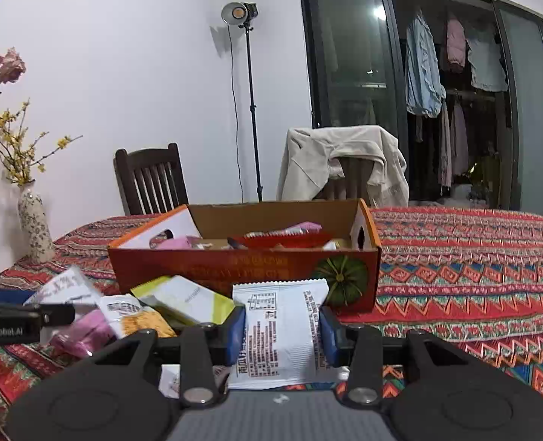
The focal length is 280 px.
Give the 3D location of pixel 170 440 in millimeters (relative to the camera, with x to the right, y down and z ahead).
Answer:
(-19, 40, 37)

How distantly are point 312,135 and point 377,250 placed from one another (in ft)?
3.32

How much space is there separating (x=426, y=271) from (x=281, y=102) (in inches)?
68.06

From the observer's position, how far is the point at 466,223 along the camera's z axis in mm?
495

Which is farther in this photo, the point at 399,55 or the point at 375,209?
the point at 399,55

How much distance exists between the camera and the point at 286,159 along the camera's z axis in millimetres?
1240

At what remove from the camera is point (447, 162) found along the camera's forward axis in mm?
2596

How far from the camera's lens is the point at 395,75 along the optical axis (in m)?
1.68

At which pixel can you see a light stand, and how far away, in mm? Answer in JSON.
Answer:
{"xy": [254, 126], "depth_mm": 1820}

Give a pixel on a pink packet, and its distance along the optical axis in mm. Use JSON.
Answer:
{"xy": [82, 329], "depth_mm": 183}

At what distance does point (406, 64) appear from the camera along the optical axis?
208.2cm

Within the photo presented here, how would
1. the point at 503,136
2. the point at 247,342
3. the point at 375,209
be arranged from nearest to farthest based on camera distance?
the point at 247,342, the point at 375,209, the point at 503,136

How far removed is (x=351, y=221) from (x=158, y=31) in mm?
1314

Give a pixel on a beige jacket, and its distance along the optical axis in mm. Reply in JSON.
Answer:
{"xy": [315, 157], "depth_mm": 1174}

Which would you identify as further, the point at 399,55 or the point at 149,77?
the point at 399,55

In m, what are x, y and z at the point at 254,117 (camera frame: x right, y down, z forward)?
(-0.114, -0.695, 1.794)

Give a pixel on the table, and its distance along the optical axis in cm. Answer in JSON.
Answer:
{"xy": [470, 276], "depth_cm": 29.5}

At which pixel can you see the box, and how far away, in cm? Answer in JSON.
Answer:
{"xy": [225, 273], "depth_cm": 28.1}

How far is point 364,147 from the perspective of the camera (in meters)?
1.10

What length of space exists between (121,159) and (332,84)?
156.8cm

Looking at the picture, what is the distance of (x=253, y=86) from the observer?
1.76 meters

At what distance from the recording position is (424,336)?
0.249 ft
